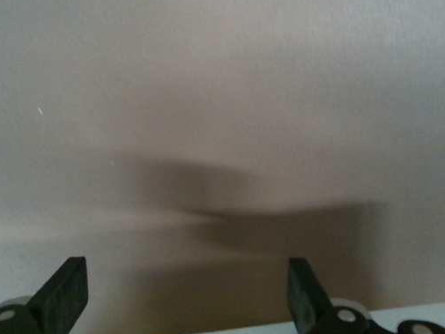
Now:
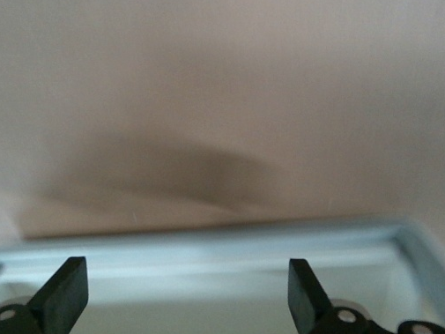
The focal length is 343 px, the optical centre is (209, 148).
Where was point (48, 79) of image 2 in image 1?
[116, 254]
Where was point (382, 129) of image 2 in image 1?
[391, 268]
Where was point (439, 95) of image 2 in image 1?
[432, 243]
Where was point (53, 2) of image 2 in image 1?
[122, 203]
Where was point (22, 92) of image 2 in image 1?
[94, 264]
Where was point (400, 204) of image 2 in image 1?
hidden
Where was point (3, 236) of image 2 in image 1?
out of view
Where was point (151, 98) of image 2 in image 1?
[201, 261]
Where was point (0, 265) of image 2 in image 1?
out of view
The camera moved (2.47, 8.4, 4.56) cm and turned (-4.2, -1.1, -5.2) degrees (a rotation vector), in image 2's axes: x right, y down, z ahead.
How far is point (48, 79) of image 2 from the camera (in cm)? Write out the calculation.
Same point in image 1: (116, 254)
Lens distortion: small
With the camera's turn undone = (116, 254) rotated by (4.2, 1.1, 5.2) degrees = (117, 218)
Parallax in y = 218 - 79 = 139 px
Pixels from centre = 218 - 148 = 70 px
Depth = (focal length * move down - pixels from centre * move ahead) / parallax = (343 * 8.4 - 70 * 4.56) / 139 = (2881.2 - 319.2) / 139 = 2562 / 139 = 18.4 cm
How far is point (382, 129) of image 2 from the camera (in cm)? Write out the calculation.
Same point in image 1: (391, 268)
Lens distortion: small
With the camera's turn undone = (391, 268) rotated by (4.2, 1.1, 5.2) degrees = (385, 257)
Parallax in y = 257 - 129 = 128 px
Pixels from centre = 257 - 148 = 109 px
Depth = (focal length * move down - pixels from centre * move ahead) / parallax = (343 * 8.4 - 109 * 4.56) / 128 = (2881.2 - 497.04) / 128 = 2384.16 / 128 = 18.6 cm
